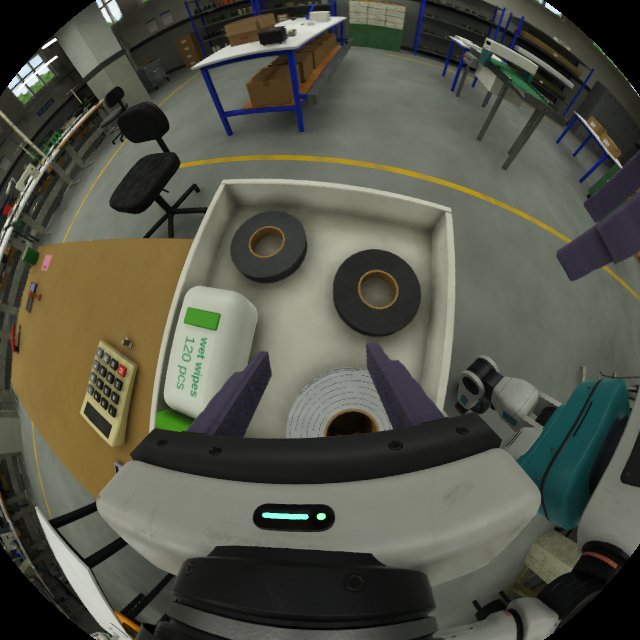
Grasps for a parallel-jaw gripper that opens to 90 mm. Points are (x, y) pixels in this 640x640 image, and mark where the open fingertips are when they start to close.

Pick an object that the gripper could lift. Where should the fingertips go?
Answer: [[379, 305], [383, 340]]

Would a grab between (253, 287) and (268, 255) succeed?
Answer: Yes

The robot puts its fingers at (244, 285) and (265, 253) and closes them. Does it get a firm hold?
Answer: Yes

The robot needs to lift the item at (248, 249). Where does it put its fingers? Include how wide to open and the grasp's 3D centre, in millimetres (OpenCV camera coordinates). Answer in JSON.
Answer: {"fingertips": [[232, 268], [261, 252]], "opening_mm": 64, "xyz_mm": [-138, -113, 420]}

